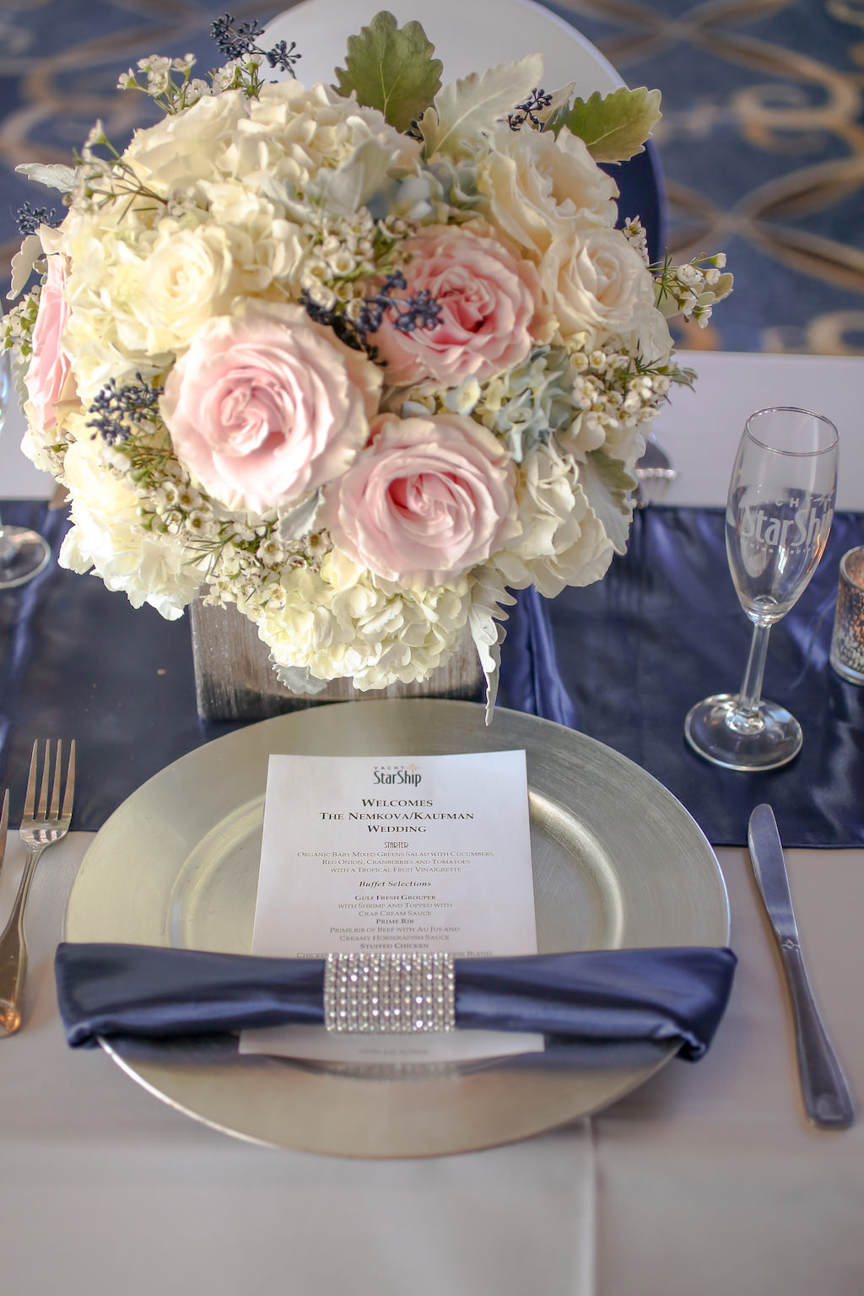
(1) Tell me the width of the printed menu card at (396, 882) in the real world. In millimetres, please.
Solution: 153 millimetres
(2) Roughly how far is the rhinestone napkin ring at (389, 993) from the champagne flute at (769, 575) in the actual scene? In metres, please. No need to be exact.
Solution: 0.33 metres
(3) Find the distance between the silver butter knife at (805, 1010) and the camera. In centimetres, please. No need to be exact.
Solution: 74 centimetres
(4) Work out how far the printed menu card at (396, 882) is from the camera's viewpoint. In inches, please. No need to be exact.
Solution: 31 inches
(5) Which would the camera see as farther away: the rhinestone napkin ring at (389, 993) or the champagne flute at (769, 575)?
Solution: The champagne flute
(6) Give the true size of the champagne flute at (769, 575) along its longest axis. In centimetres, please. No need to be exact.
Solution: 21 centimetres
